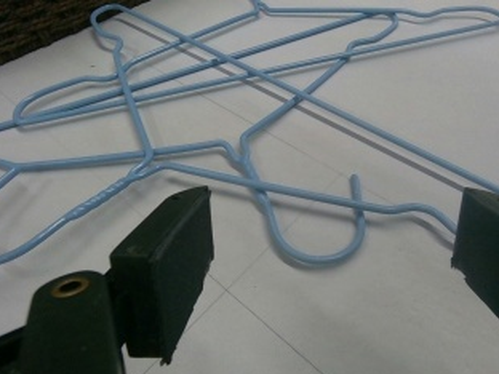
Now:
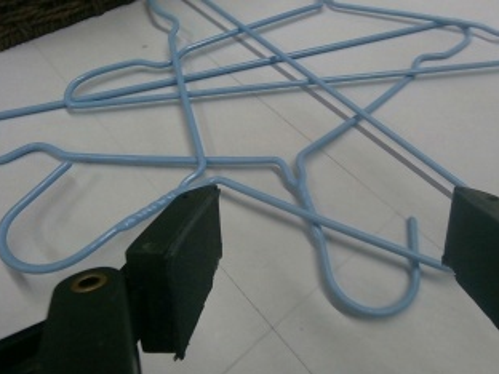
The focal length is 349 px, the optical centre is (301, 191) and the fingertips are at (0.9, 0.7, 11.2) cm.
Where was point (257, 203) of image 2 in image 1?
[203, 180]
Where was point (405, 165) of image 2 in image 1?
[345, 133]
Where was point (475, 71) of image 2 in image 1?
[404, 47]
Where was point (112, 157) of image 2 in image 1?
[62, 161]
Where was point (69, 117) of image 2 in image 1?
[20, 134]
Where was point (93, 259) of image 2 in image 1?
[42, 250]
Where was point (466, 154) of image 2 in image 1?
[402, 116]
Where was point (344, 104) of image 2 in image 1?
[284, 89]
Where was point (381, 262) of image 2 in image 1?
[328, 218]
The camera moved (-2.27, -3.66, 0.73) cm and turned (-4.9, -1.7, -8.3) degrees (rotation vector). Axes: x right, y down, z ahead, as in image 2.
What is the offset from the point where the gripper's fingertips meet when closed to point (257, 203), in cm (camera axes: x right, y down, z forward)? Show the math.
Match in image 1: (203, 180)
Lens distortion: small
Without the rotation = (203, 180) rotated by (4.9, 1.7, 8.3) degrees = (218, 137)
Shift in y = 137 − 203 = -66 px
Pixels from centre = 137 − 191 = -54 px
Depth = (focal length × move down − pixels from centre × move ahead) ÷ shift = (349 × (-3.66) − (-54) × 0.73) ÷ (-66) = (-1277.34 − (-39.42)) ÷ (-66) = -1237.92 ÷ (-66) = 18.8 cm
Right of the camera = (x − centre x) × depth ÷ focal length = (257 − 301) × 18.8 ÷ 349 = -2.4 cm
Down from the camera = (y − centre y) × depth ÷ focal length = (203 − 191) × 18.8 ÷ 349 = 0.6 cm
From the fingertips = (right, down, depth) − fingertips = (-2.4, 0.6, 18.8) − (0.9, 0.7, 11.2) = (-3.3, -0.1, 7.6) cm
Would the fingertips close on that exact spot? no
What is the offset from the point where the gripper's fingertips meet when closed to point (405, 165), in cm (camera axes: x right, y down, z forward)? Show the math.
Match in image 1: (345, 133)
Lens distortion: small
Without the rotation = (345, 133) rotated by (4.9, 1.7, 8.3) degrees = (367, 110)
Shift in y = 110 − 165 = -55 px
Pixels from centre = 110 − 191 = -81 px
Depth = (focal length × move down − pixels from centre × move ahead) ÷ shift = (349 × (-3.66) − (-81) × 0.73) ÷ (-55) = (-1277.34 − (-59.13)) ÷ (-55) = -1218.21 ÷ (-55) = 22.1 cm
Right of the camera = (x − centre x) × depth ÷ focal length = (405 − 301) × 22.1 ÷ 349 = 6.6 cm
Down from the camera = (y − centre y) × depth ÷ focal length = (165 − 191) × 22.1 ÷ 349 = -1.6 cm
From the fingertips = (right, down, depth) − fingertips = (6.6, -1.6, 22.1) − (0.9, 0.7, 11.2) = (5.7, -2.3, 10.9) cm
Would the fingertips close on that exact spot? no
